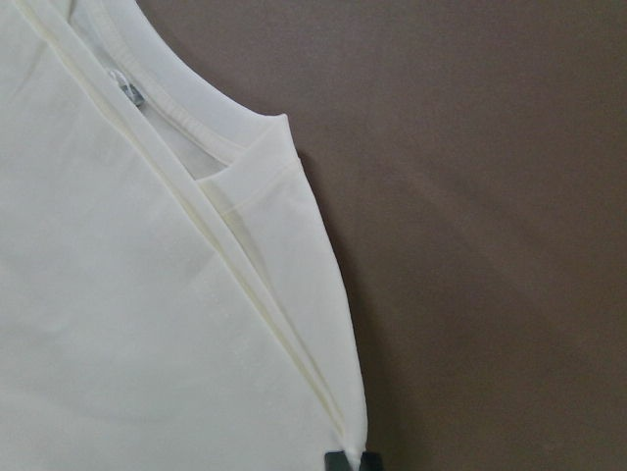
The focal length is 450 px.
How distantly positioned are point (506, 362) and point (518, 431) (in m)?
0.03

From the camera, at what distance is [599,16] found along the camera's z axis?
0.19 m

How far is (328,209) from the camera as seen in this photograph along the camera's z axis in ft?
0.69

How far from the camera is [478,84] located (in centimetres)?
19.7

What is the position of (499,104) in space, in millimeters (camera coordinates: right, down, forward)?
(79, -56, 195)

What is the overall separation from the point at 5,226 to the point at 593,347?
0.985 feet

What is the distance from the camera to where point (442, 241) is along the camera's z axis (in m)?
0.20

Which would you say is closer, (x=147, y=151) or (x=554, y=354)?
(x=554, y=354)

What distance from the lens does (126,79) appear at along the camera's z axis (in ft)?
0.79

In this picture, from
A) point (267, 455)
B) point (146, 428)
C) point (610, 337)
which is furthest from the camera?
point (146, 428)

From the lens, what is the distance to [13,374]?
24.9 cm

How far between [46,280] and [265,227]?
0.436 ft

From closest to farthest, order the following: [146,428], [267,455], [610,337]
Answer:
[610,337] → [267,455] → [146,428]

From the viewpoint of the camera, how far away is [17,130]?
0.26 metres

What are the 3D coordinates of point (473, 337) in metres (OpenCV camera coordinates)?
(0.066, 0.043, 0.189)

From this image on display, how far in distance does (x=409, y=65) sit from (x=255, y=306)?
0.13 meters

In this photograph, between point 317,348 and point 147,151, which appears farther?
point 147,151

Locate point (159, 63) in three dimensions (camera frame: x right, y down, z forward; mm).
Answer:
(-82, -89, 237)

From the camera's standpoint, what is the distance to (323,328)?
18.5cm

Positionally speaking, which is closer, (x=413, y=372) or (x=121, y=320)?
(x=413, y=372)

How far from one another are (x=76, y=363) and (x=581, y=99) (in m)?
0.27

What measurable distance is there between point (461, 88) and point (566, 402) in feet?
0.45

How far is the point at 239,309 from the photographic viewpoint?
8.21 inches
